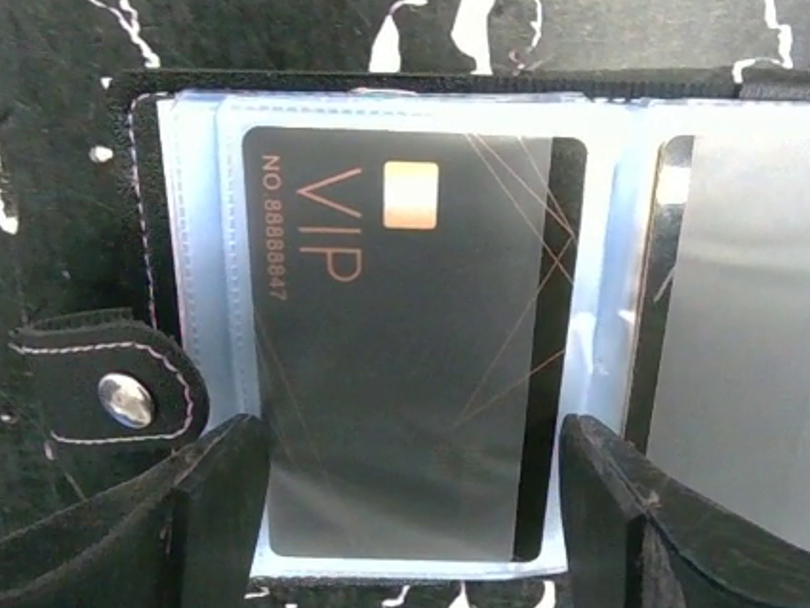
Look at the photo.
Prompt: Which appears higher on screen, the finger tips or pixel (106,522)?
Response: The finger tips are higher in the camera image.

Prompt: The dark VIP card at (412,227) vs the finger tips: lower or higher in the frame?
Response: In the frame, the dark VIP card at (412,227) appears higher than the finger tips.

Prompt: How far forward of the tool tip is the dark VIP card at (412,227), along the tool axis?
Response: Looks like 23 millimetres.

